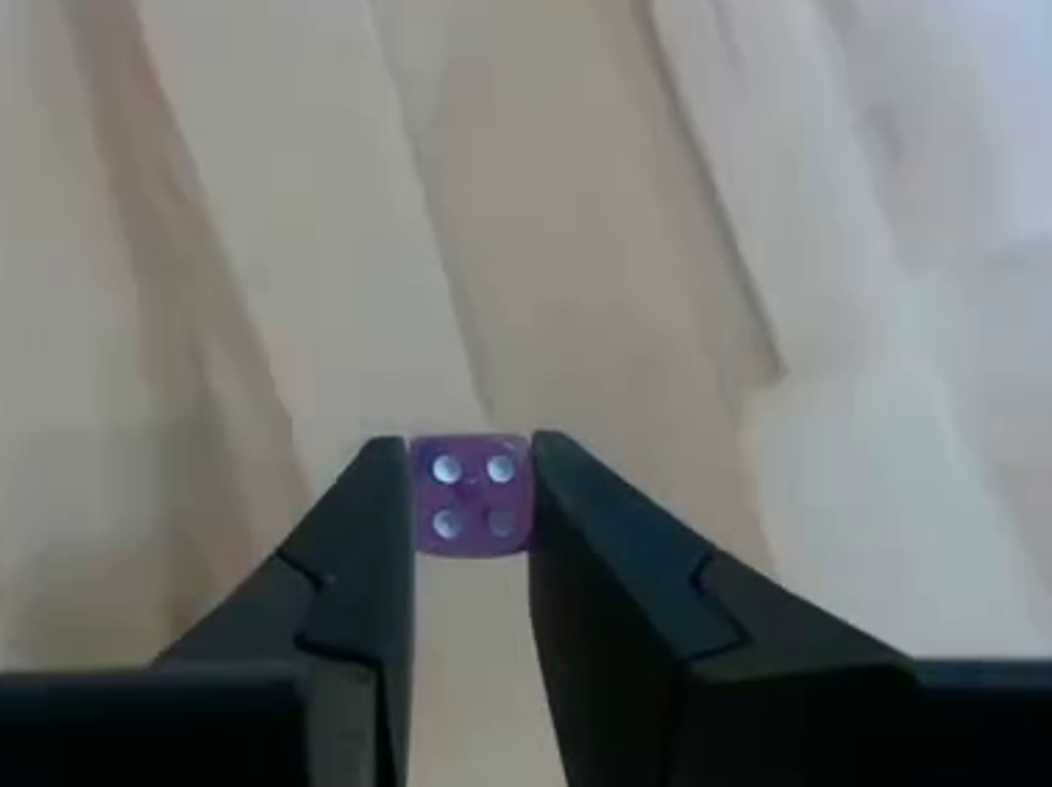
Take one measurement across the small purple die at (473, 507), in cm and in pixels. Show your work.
True span ≈ 1.4 cm
Opposite edges: (473, 435), (473, 557)
Span in the image = 557 - 435 = 122 px
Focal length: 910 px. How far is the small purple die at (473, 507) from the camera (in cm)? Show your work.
Depth = focal length · true span / span in the image = 910 · 1.4 / 122 = 10.4 cm
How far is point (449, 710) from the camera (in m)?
0.150
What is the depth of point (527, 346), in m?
0.163
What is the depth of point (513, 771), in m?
0.149
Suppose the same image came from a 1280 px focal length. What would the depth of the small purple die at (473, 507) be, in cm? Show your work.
Depth = focal length · true span / span in the image = 1280 · 1.4 / 122 = 14.7 cm
